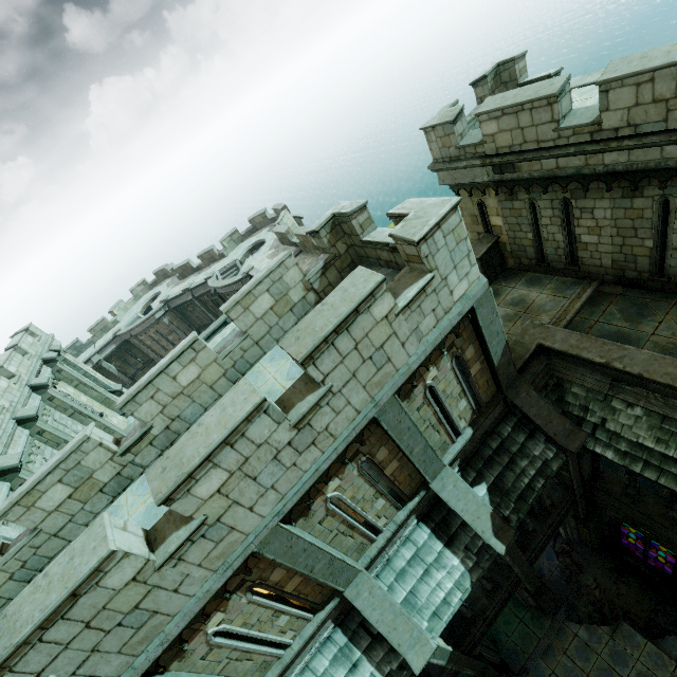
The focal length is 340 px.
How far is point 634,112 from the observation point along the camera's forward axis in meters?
7.09

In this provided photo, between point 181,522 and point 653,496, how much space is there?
41.6ft

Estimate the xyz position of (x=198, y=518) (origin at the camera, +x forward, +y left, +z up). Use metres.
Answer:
(5.22, 2.16, -2.78)

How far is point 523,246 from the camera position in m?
12.0

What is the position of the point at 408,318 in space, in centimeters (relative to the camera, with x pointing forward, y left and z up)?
(640, -133, 37)

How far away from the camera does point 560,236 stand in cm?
1070

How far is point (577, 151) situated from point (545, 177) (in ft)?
3.86

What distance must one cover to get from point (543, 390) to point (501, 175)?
21.7 ft

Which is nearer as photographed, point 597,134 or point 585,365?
point 597,134

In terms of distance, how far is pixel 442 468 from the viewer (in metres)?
8.62

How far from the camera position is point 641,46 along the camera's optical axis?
72.1 metres

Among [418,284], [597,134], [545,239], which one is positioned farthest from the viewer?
[545,239]

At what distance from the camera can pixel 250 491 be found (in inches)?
220

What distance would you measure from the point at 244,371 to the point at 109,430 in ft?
48.3

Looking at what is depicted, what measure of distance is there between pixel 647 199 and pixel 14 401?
23.3 m

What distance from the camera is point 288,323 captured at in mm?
8914

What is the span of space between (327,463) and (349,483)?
4.18ft

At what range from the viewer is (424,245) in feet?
19.9

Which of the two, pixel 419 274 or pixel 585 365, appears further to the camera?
pixel 585 365

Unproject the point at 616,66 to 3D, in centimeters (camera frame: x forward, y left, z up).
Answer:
(701, -575, 564)

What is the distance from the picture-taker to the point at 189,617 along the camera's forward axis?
565 centimetres

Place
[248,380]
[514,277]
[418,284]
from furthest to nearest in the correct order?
[514,277] → [418,284] → [248,380]

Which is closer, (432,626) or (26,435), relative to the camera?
(432,626)
